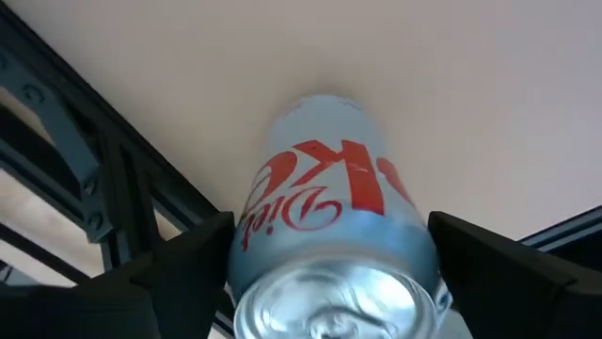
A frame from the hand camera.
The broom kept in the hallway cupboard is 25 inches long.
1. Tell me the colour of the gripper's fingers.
The gripper's fingers are black.
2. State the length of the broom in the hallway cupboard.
The broom in the hallway cupboard is 25 inches long.
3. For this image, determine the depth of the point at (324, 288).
about 73 millimetres
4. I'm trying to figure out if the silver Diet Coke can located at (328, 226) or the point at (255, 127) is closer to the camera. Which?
the silver Diet Coke can located at (328, 226)
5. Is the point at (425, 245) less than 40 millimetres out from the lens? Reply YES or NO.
NO
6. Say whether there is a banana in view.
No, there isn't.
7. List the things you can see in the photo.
I can see a drink can, black gripper fingers, a black metal frame and a pale surface.
